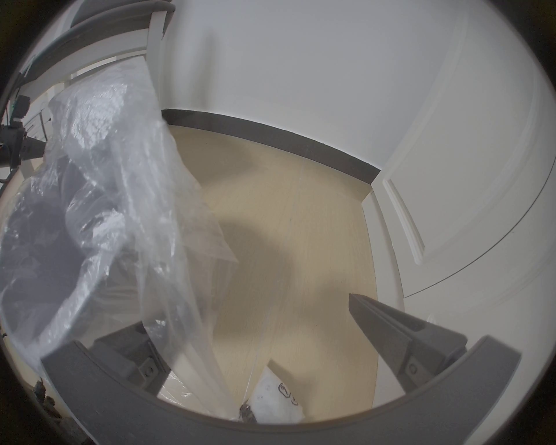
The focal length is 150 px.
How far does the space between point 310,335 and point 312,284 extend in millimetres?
102

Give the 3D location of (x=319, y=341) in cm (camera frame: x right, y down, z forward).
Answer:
(7.5, 21.8, 22.7)

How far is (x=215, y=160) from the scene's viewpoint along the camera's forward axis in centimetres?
49.1

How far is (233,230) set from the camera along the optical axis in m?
0.335

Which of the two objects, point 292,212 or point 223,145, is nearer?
point 292,212

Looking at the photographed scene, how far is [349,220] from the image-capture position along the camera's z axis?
464 millimetres

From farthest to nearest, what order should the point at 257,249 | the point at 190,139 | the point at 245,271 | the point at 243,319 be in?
the point at 190,139, the point at 257,249, the point at 245,271, the point at 243,319

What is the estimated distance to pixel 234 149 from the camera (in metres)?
0.573

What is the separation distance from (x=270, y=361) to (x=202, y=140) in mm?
783

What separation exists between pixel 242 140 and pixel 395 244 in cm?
72.0

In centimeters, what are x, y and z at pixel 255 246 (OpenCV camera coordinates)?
(-5.1, 5.0, 32.4)

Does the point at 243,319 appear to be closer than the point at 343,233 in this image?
Yes

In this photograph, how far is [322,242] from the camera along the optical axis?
0.377 metres

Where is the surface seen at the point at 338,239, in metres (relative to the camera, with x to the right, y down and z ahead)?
(0.164, 0.044, 0.397)

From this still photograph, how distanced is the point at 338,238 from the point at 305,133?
1.579ft

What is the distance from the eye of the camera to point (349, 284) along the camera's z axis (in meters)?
0.317

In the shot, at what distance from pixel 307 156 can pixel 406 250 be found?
568 mm

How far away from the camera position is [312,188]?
0.521 m

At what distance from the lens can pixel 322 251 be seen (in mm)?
360

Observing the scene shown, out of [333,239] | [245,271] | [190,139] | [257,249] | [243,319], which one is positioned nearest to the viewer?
[243,319]

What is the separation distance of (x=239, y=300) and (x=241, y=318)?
0.032 m

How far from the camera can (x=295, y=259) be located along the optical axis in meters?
0.327

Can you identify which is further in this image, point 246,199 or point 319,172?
point 319,172
